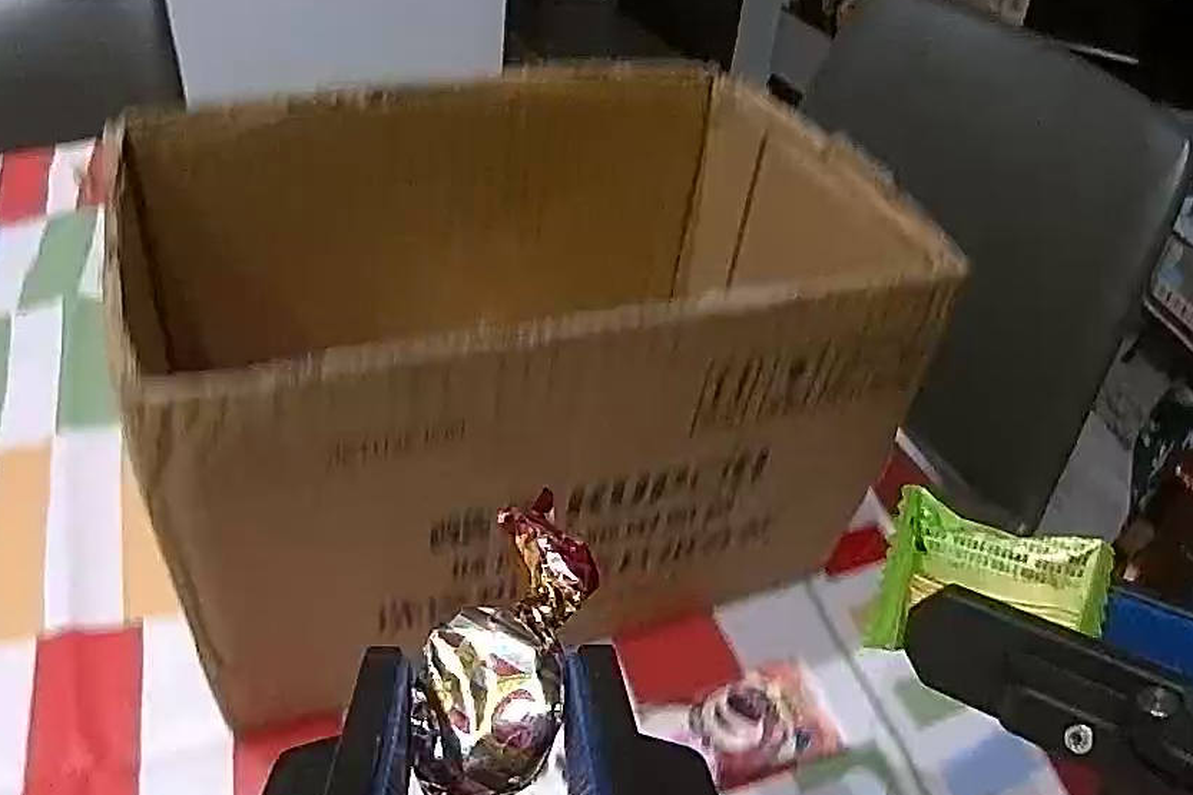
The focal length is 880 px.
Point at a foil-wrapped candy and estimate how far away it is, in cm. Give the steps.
Position in the image: (484, 688)
Opposite edges: (421, 652), (561, 687)
Size in the image = √((561 − 421)² + (687 − 652)²) = 144 px
Real size ≈ 2.0 cm
Depth = focal length × real size / size in the image = 880 × 2.0 / 144 = 12.2 cm
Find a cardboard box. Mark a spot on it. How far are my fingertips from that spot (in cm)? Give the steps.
Where the fingertips would meet: at (485, 680), depth ≈ 13.1 cm
Cardboard box: at (390, 312), depth ≈ 35.0 cm
Ahead = object depth − fingertip depth = 35.0 − 13.1 = 21.9 cm
Right of the fingertips ≈ -3.8 cm
Down from the fingertips ≈ -9.0 cm
Distance = √(ahead² + right² + down²) = √(21.9² + (-3.8)² + (-9.0)²) = 24.0 cm
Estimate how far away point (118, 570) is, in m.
0.318
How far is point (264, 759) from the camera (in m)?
0.269
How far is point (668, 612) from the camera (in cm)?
30.8
